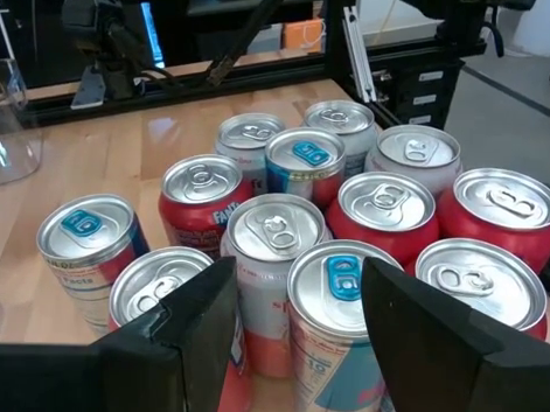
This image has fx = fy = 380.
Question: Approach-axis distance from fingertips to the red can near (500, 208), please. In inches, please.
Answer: roughly 4.0 in

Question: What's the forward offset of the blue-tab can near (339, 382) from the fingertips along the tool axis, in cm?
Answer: roughly 3.6 cm

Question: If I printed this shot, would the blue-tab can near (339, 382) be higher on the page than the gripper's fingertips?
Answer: no

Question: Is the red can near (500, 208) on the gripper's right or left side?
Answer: right

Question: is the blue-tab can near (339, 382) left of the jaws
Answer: no

